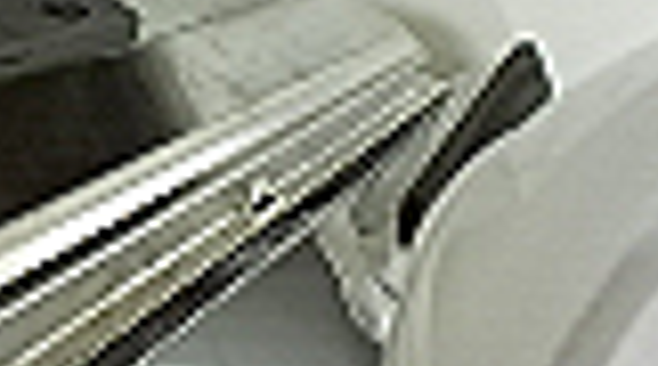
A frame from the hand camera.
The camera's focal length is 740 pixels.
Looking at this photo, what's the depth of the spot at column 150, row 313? Close to 13.0 inches.
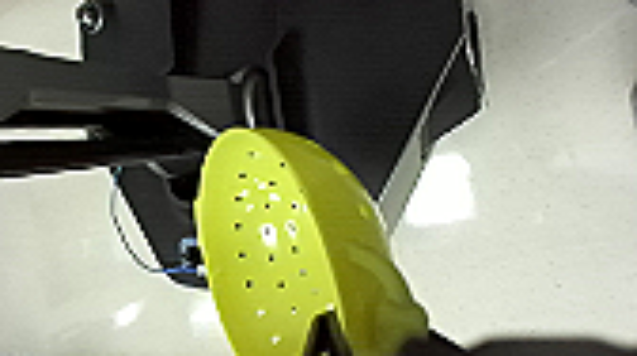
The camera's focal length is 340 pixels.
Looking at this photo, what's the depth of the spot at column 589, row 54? Close to 23.0 inches.
